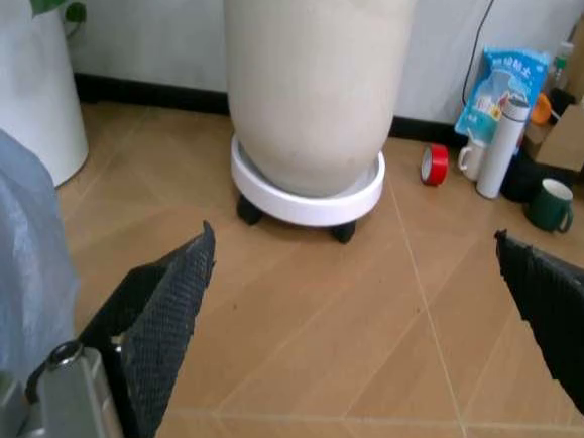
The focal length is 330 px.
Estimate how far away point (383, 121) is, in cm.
67.9
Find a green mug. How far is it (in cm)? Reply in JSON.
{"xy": [552, 205], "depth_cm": 89.5}
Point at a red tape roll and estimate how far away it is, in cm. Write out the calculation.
Location: (434, 165)
Edges: (421, 165), (448, 165)
Apparent size = 448 - 421 = 27 px
Actual size ~ 8.2 cm
Depth = focal length * actual size / apparent size = 330 * 8.2 / 27 = 100.2 cm
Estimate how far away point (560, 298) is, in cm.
8.1
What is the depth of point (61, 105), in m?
0.749
